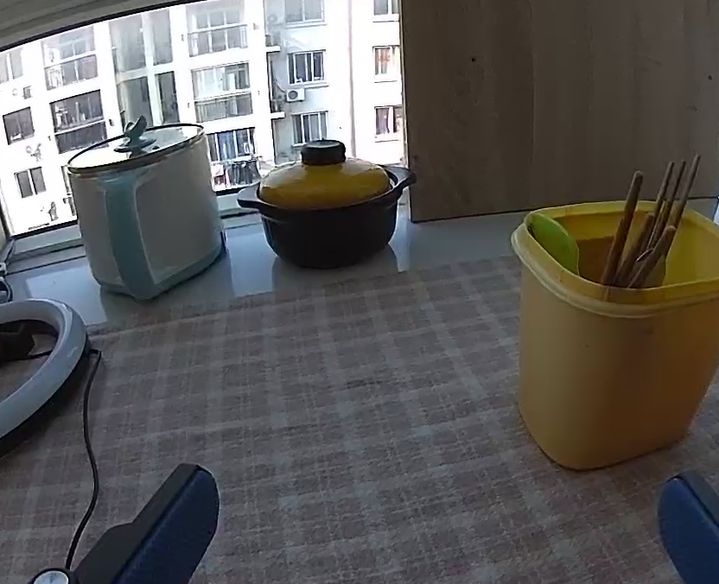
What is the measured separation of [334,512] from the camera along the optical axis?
0.303 meters

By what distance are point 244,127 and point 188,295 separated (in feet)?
0.967

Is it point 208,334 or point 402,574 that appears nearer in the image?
point 402,574

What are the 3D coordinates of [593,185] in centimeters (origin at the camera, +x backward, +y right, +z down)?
(-70.5, 33.2, -15.8)

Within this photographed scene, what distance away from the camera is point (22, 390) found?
364 millimetres

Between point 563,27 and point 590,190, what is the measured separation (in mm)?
240

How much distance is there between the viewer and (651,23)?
2.034ft

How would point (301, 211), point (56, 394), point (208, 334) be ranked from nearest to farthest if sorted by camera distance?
point (56, 394), point (208, 334), point (301, 211)

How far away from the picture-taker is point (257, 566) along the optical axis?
271mm

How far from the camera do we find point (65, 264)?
2.134ft

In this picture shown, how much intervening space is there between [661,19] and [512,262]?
1.528 feet

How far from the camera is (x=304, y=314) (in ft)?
1.639

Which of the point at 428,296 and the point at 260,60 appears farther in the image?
the point at 260,60

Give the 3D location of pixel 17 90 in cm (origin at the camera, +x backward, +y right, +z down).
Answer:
(-61.3, -50.1, -29.2)

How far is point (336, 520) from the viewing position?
298mm

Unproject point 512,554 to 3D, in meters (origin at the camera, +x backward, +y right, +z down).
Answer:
(-0.264, 0.082, 0.147)

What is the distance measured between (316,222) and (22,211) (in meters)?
0.509

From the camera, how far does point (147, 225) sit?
504 millimetres

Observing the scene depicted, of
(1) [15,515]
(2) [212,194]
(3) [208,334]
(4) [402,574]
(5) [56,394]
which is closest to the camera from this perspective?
(4) [402,574]

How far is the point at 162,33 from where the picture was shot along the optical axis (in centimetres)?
63.3

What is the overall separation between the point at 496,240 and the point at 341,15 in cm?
38.0

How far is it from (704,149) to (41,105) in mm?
1020

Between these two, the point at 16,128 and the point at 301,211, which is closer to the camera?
the point at 301,211
